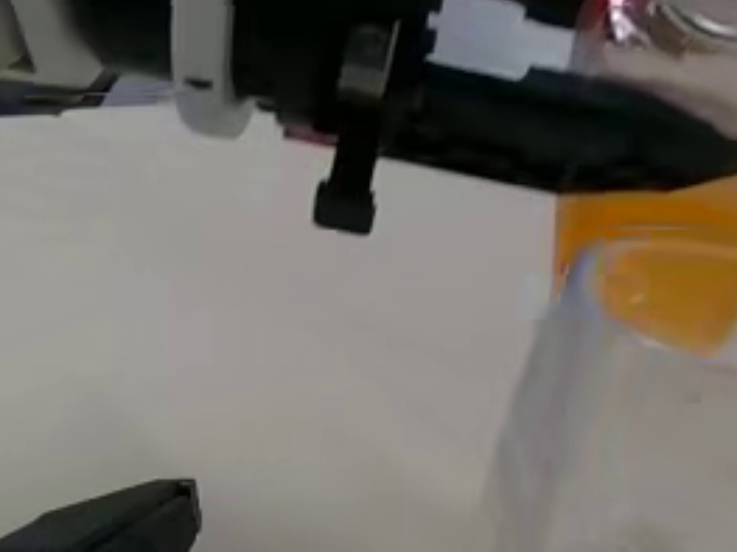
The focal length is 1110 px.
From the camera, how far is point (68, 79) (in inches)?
10.03

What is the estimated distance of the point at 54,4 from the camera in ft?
0.79

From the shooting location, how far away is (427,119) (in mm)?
228

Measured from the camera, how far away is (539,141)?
0.737 ft

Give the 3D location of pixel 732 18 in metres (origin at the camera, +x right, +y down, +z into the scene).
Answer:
(0.071, -0.050, 0.216)

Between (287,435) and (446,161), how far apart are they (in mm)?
232

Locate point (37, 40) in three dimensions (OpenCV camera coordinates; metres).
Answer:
(-0.069, -0.049, 0.246)

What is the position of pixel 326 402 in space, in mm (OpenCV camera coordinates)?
(-17, 54, 470)

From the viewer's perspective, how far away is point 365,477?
422 millimetres

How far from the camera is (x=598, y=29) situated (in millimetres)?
231

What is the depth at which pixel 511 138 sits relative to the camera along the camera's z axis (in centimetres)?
22.6

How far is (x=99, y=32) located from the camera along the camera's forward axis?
0.24 metres

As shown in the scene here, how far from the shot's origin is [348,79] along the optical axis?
221 mm
